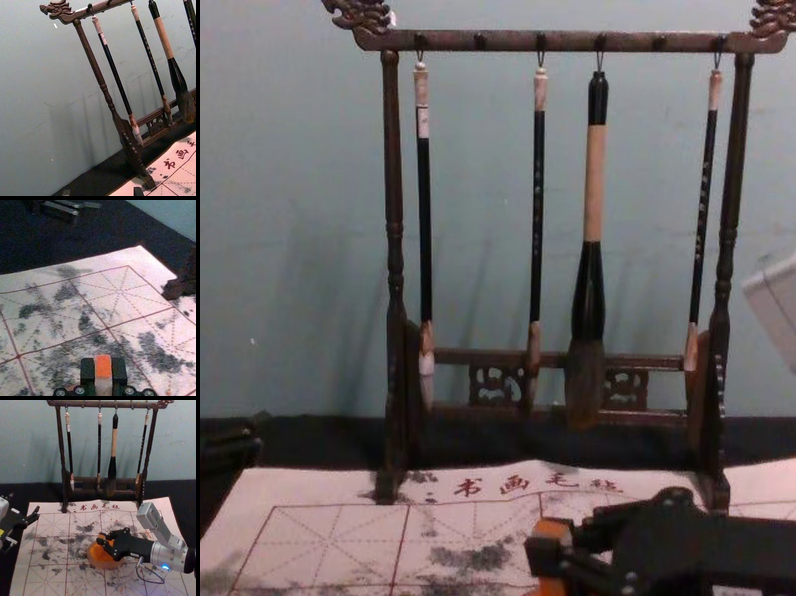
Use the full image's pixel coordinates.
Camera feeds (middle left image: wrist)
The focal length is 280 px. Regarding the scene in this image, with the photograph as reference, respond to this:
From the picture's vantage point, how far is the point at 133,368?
271 mm

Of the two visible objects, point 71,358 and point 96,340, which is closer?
point 71,358

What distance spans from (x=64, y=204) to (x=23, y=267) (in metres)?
0.133

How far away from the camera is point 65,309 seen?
324mm

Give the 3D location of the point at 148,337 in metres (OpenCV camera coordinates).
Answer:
(0.054, 0.042, 0.305)

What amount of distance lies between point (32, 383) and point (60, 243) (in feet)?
0.842

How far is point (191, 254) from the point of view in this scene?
33.2 centimetres

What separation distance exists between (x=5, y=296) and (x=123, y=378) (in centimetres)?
22.3

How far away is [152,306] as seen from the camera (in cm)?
34.5

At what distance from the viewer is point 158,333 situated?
310 millimetres

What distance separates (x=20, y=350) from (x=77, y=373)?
60 millimetres

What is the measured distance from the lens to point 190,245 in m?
0.484

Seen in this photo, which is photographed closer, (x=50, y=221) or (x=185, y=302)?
(x=185, y=302)

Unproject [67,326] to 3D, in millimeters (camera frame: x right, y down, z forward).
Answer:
(-33, 31, 303)

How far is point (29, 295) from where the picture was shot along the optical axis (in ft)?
1.100

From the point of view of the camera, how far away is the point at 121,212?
57.6cm

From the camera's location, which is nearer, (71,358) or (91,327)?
(71,358)
